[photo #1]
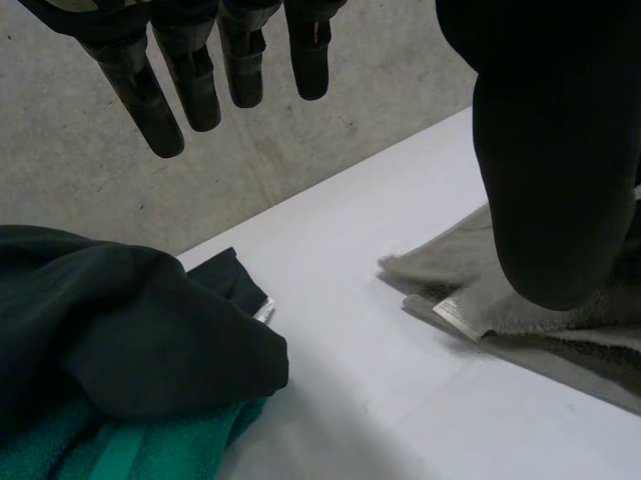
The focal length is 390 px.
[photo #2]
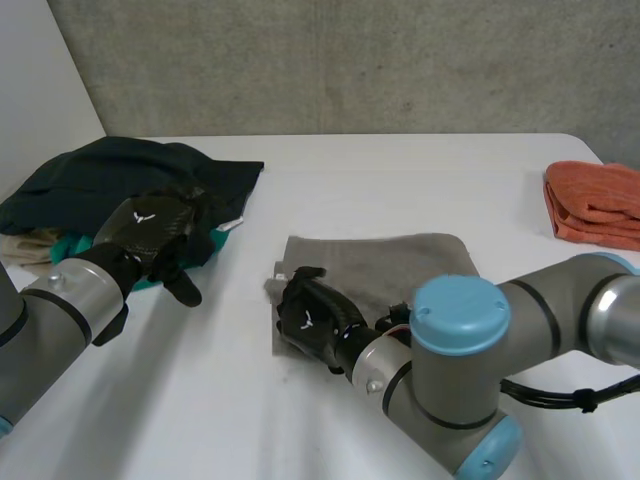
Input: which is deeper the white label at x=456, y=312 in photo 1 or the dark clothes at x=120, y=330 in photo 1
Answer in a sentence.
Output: The white label, it's more distant.
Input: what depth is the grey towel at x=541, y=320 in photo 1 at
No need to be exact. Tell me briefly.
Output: 25 centimetres from the camera.
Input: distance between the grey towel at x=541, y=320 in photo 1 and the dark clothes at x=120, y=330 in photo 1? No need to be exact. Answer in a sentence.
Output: I'd say 26 centimetres.
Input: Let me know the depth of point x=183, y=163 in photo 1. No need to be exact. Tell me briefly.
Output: About 66 centimetres from the camera.
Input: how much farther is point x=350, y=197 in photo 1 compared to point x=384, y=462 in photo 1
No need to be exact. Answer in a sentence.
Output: Point x=350, y=197 in photo 1 sits 42 centimetres further back.
